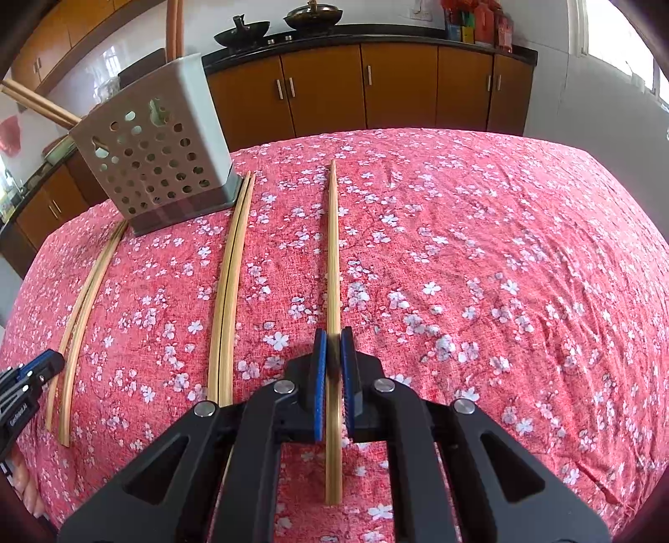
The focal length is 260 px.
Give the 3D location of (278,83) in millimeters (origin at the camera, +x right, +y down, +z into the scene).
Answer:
(-267, -898, 974)

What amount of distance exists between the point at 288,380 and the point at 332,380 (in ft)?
0.130

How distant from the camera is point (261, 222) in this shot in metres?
0.201

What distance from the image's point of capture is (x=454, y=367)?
0.114 metres

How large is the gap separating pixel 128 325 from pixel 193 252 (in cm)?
8.2

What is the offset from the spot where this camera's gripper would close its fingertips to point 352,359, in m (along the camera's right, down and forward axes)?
(0.006, -0.004, -0.037)

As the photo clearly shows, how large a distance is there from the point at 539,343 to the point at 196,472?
16.7 centimetres

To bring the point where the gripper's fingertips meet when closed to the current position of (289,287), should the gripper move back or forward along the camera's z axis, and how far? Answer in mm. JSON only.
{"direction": "forward", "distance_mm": 28}

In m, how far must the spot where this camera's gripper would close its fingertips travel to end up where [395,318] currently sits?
0.035

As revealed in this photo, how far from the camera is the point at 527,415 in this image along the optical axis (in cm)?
8.9

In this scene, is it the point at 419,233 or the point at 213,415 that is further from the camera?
the point at 419,233

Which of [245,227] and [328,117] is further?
[328,117]

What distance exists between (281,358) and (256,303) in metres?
0.041

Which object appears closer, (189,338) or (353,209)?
(189,338)

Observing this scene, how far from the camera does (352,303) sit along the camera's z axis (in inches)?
5.73

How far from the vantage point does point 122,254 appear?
0.675 feet

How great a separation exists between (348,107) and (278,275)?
1283 mm

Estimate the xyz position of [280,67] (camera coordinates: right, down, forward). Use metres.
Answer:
(-0.251, -0.957, 0.907)

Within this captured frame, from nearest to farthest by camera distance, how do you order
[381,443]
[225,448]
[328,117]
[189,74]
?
[225,448]
[381,443]
[189,74]
[328,117]

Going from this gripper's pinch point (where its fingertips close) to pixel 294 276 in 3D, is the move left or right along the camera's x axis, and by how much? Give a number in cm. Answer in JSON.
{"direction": "left", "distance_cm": 2.6}

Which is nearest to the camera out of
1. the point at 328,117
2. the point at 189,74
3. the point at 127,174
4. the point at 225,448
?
the point at 225,448

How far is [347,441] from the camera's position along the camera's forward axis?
100 mm

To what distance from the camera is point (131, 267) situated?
0.190 metres

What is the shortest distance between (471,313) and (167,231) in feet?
0.869

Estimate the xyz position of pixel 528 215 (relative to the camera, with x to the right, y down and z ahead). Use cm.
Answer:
(17.6, -5.1, 18.2)

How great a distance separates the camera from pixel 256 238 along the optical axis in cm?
18.9

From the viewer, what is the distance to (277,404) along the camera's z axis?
2.74 inches
